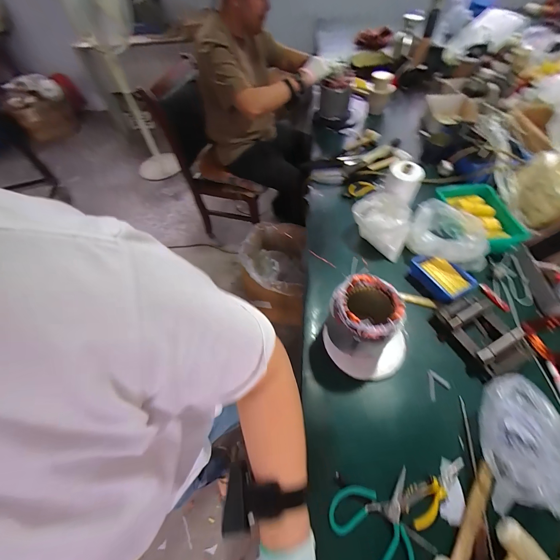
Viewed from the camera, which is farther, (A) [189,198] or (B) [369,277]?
(A) [189,198]

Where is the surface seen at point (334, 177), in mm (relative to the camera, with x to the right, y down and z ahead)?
(216, -405, 1079)

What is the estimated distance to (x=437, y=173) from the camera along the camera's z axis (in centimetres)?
105.9

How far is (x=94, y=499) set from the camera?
182 mm

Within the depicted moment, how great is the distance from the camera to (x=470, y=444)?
1.887ft

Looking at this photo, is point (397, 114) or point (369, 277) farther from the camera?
point (397, 114)

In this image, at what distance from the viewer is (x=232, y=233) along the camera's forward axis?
1949 millimetres

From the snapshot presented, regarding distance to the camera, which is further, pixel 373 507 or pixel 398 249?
pixel 398 249

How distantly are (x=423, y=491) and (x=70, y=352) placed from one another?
0.658 meters

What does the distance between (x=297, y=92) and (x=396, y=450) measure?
1258 mm

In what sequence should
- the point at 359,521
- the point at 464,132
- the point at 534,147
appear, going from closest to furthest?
the point at 359,521, the point at 534,147, the point at 464,132

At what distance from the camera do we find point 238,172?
5.005ft

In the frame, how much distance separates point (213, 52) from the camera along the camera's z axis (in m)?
1.111

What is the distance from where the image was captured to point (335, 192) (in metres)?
1.057

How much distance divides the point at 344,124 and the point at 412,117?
1.430 feet

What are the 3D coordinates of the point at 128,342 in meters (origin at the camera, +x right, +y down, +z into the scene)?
(-0.078, 0.032, 0.141)

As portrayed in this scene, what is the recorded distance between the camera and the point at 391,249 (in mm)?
839

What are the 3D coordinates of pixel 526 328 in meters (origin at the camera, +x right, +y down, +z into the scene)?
(0.663, 0.130, 0.732)

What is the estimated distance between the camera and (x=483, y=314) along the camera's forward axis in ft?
2.283

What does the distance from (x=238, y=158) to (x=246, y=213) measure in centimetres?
34.2

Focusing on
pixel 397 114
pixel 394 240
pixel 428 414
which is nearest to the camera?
pixel 428 414

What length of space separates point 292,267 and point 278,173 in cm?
52.1

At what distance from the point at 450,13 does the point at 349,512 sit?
2248 millimetres
